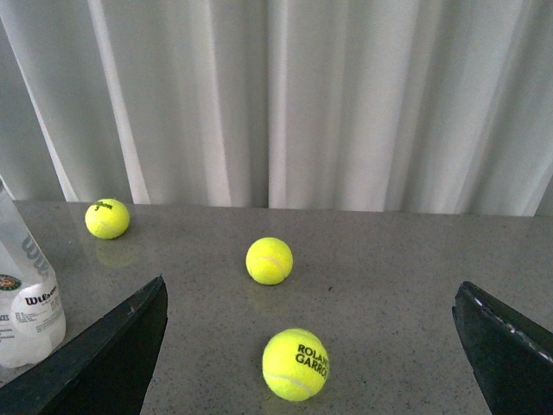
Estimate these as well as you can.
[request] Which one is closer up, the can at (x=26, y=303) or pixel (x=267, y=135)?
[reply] The can at (x=26, y=303).
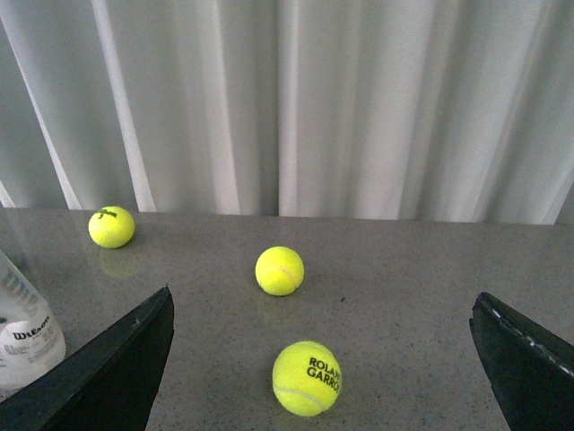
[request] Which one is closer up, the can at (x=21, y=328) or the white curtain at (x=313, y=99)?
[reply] The can.
